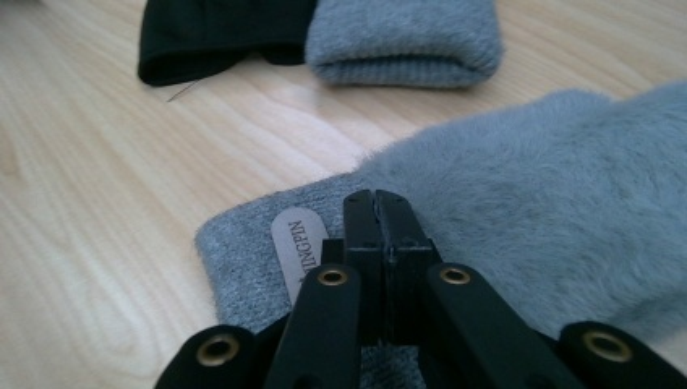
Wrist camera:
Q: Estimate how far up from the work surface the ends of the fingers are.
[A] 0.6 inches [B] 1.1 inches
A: [B]
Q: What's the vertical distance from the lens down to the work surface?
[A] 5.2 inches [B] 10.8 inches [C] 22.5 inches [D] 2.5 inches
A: [A]
